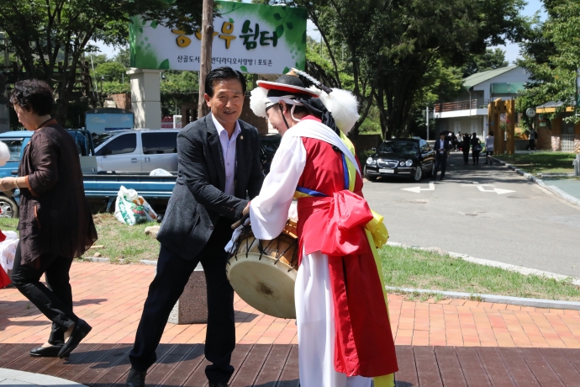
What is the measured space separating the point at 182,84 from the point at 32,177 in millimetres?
52467

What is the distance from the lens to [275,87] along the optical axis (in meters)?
3.47

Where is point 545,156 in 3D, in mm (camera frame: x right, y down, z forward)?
(14684, -2146, 37594)

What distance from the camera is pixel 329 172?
10.9ft

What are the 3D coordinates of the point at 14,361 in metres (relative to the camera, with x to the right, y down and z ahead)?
(-1.91, 1.16, 4.54)

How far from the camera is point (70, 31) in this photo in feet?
63.7

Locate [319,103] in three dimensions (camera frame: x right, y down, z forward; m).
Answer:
(0.16, -0.49, 3.57)

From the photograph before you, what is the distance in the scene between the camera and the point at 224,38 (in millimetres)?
23047

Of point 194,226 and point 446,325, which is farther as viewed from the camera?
point 446,325

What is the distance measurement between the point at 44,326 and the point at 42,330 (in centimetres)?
11

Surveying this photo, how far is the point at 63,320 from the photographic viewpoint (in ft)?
14.3

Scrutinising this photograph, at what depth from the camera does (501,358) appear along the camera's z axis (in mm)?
4602

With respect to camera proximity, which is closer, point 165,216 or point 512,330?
point 165,216

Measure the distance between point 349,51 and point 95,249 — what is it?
1954cm

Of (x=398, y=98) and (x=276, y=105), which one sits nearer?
(x=276, y=105)

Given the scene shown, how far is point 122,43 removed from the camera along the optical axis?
2344cm

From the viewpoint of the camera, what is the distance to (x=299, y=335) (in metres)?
3.29

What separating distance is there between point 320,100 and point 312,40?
73805 mm

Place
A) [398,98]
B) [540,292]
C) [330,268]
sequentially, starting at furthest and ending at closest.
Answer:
[398,98]
[540,292]
[330,268]

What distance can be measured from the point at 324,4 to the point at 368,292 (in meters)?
22.7

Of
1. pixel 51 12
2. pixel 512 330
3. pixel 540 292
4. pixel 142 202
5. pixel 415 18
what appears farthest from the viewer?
pixel 415 18

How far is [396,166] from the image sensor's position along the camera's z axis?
2222cm

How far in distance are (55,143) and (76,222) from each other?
1.77 ft
